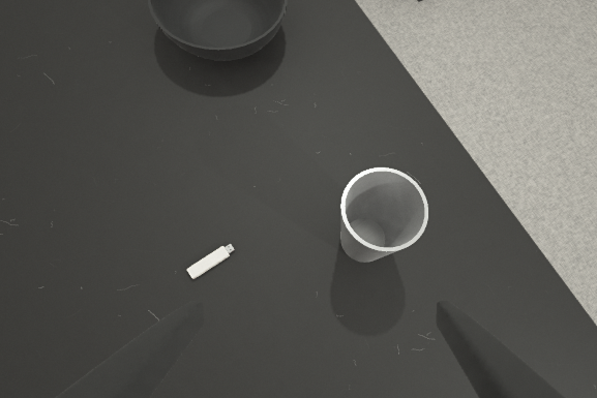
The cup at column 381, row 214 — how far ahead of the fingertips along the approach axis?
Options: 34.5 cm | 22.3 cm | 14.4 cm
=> 22.3 cm
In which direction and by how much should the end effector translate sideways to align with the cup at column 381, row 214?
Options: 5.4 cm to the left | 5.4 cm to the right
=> 5.4 cm to the right
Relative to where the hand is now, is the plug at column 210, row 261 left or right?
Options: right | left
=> left
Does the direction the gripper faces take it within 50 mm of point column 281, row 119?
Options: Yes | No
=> No
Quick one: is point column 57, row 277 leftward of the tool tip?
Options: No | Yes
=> Yes
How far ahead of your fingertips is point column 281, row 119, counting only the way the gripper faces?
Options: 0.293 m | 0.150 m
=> 0.293 m
